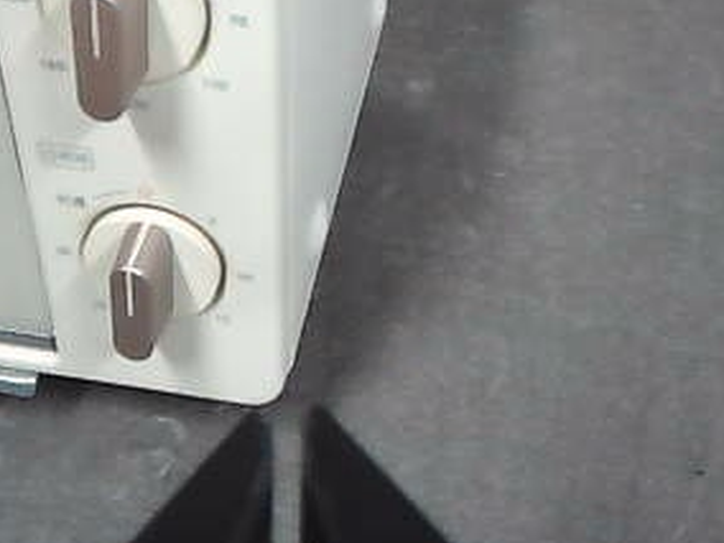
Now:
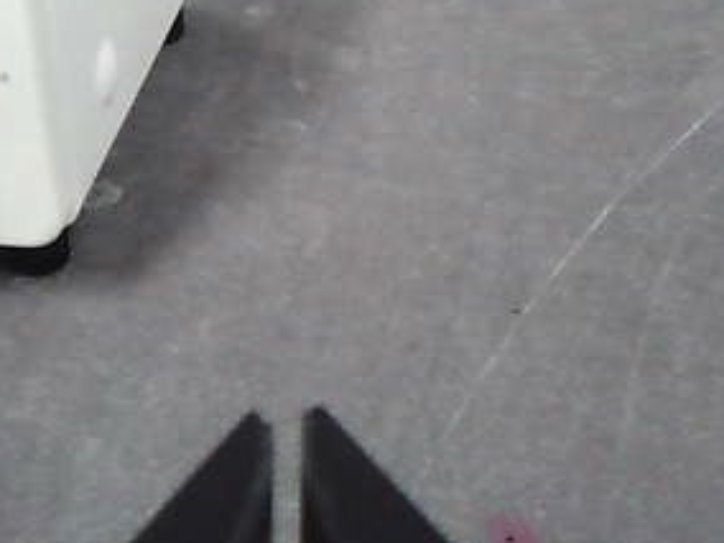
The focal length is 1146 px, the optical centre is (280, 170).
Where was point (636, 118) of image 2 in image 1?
out of view
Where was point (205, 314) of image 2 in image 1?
[400, 458]
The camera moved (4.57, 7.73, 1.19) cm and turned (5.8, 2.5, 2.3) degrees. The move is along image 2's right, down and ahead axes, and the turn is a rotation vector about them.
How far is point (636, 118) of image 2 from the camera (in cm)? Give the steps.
Match in image 1: out of view, so can't triangulate
Estimated depth ≈ 40.2 cm
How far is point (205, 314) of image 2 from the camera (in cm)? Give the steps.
Match in image 1: (400, 458)
Lens distortion: small
Without the rotation = (400, 458) rotated by (-5.8, -2.5, -2.3) degrees = (367, 579)
Parallax in y = 579 − 314 = 265 px
Pixels from centre = 579 − 170 = 409 px
Depth = (focal length × move down − pixels from centre × move ahead) / parallax = (1146 × 7.73 − 409 × 1.19) / 265 = (8858.58 − 486.71) / 265 = 8371.87 / 265 = 31.6 cm
